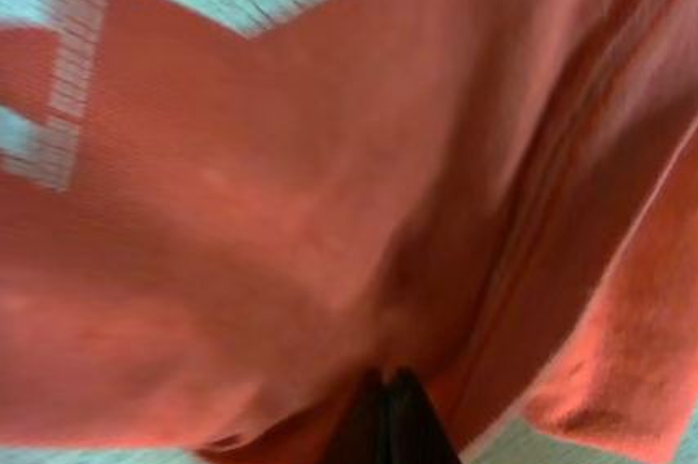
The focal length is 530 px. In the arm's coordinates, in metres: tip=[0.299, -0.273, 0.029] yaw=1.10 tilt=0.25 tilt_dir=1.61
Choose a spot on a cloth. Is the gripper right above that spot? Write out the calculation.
Cloth: at (296, 149)
Going straight down, the gripper lands at: (357, 297)
Offset right in the picture ≈ -0.013 m
Offset up in the picture ≈ 0.037 m
Picture right, in the arm's axes = (cos(yaw), sin(yaw)) = (cos(1.10), sin(1.10)) = (0.454, 0.891)
Picture up, in the arm's axes = (-sin(yaw), cos(yaw)) = (-0.891, 0.454)
Move = offset right * picture right + offset up * picture up = -0.013 * (0.454, 0.891) + 0.037 * (-0.891, 0.454) = (-0.039, 0.005) m
New position = tip + move = (0.299, -0.273) + (-0.039, 0.005) = (0.260, -0.268) m
Length of the move = sqrt((-0.039)^2 + 0.005^2) = 0.039 m
Lined up (within 0.02 m)? 0.039 >= 0.02, so no
